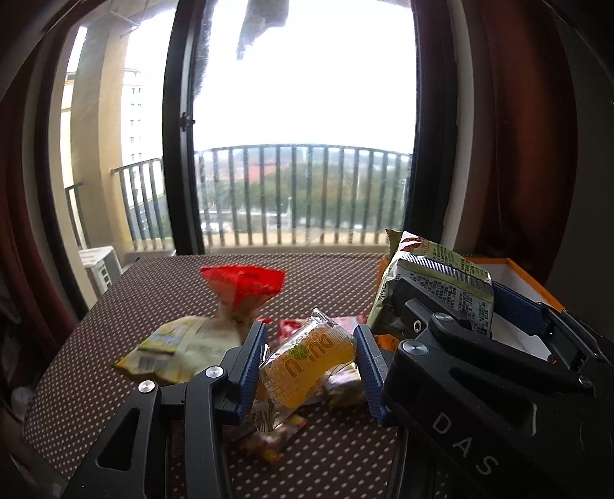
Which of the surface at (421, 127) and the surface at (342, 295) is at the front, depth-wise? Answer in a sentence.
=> Looking at the surface at (421, 127) and the surface at (342, 295), what sits nearer the lens is the surface at (342, 295).
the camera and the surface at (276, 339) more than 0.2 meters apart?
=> yep
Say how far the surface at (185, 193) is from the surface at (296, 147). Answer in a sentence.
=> Measured in 3D, the distance from the surface at (185, 193) to the surface at (296, 147) is 0.366 meters.
